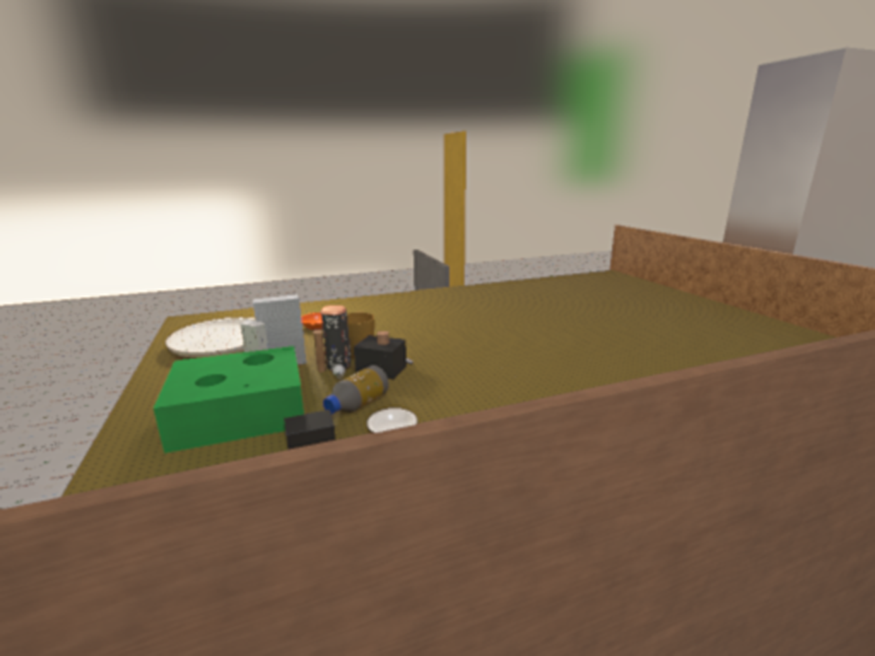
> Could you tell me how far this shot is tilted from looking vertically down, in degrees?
70
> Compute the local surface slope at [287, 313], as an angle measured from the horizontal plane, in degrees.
90
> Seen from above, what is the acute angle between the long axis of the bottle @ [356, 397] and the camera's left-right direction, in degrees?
54
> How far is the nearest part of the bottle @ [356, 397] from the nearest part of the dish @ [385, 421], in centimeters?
4
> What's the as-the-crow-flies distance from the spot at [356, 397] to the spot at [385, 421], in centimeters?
7
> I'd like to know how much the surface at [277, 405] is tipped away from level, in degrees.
90
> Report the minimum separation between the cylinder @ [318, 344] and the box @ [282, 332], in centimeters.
5
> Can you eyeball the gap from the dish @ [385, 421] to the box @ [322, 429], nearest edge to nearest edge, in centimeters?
5
